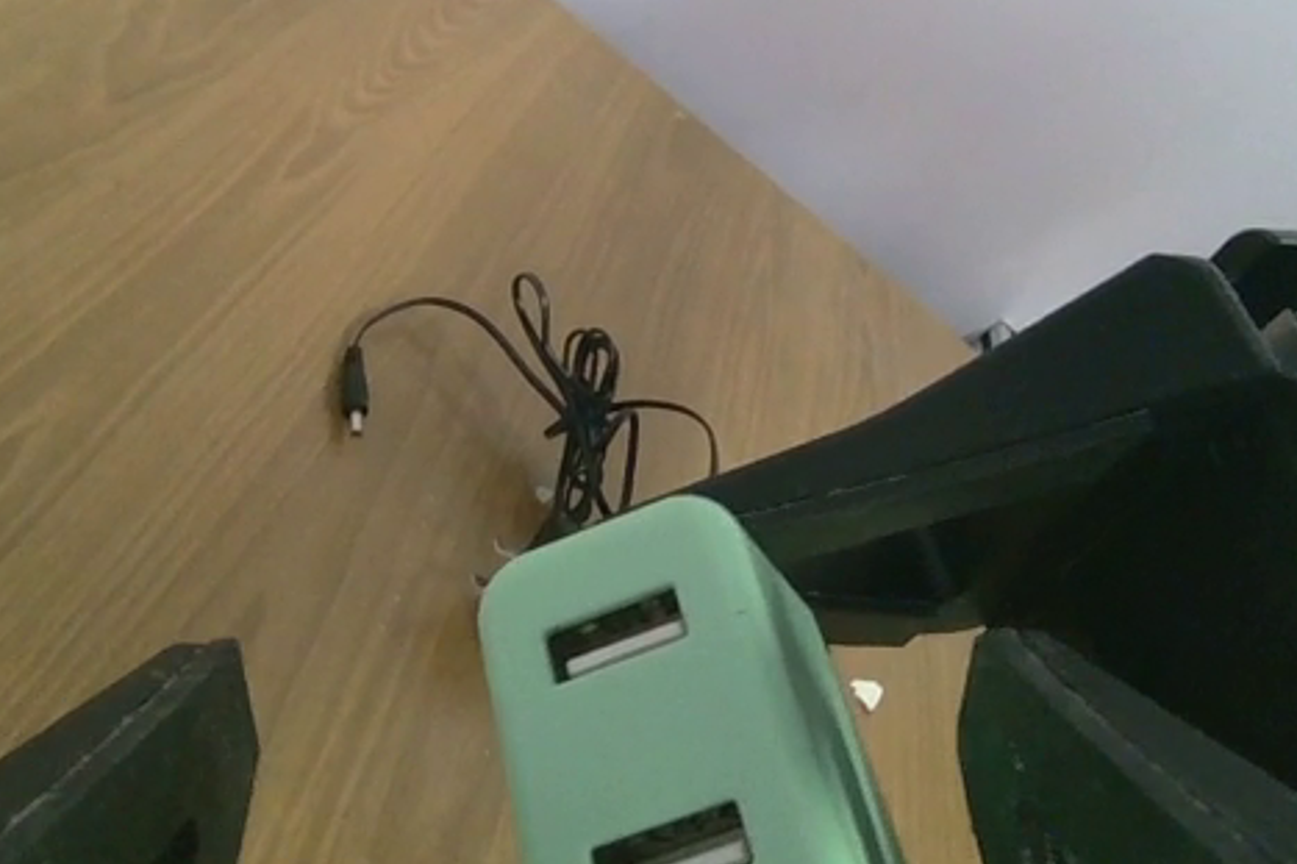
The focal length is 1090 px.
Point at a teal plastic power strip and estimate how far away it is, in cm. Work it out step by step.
Pixel: (701, 818)
Opposite edges: (511, 785), (850, 722)
Apparent span = √((850 - 511)² + (785 - 722)²) = 345 px
Actual span ≈ 2.8 cm
Distance = focal length · actual span / apparent span = 1090 · 2.8 / 345 = 8.8 cm
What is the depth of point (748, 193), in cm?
63.5
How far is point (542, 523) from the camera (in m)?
0.358
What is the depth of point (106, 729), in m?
0.075
